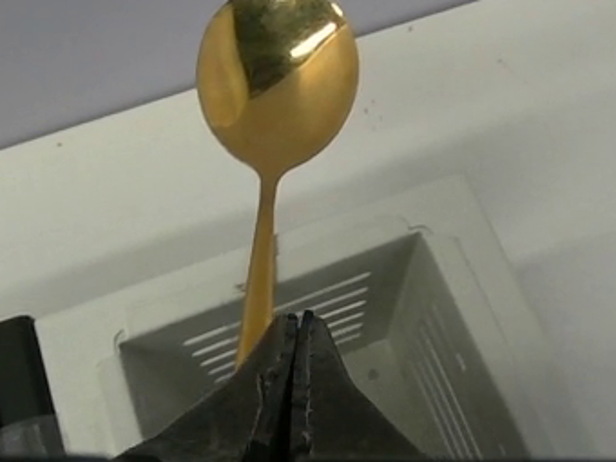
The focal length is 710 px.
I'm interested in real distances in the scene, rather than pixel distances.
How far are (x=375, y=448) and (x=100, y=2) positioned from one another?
0.234 metres

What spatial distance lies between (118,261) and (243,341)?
15.6cm

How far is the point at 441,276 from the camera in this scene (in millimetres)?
162

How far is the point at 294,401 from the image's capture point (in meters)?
0.099

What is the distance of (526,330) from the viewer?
0.156 m

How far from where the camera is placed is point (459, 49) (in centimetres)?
33.9

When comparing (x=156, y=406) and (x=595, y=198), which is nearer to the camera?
(x=156, y=406)

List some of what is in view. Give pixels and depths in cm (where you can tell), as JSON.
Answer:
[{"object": "white container", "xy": [455, 290], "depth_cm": 16.0}, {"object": "gold spoon", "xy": [278, 75]}]

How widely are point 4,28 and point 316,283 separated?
0.169 metres

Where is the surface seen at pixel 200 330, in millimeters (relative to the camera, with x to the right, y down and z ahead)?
(-25, 23, 168)

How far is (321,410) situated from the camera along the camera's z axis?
0.094 m

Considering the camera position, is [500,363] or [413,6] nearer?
[500,363]

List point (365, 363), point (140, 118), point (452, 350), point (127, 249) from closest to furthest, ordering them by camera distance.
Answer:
point (452, 350) → point (365, 363) → point (127, 249) → point (140, 118)

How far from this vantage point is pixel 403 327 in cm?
22.4

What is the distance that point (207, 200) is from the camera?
0.311 m

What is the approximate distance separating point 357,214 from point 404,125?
0.541 ft

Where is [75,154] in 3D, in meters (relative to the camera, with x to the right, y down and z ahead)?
(-0.103, -0.034, 0.319)

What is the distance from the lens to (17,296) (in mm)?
294
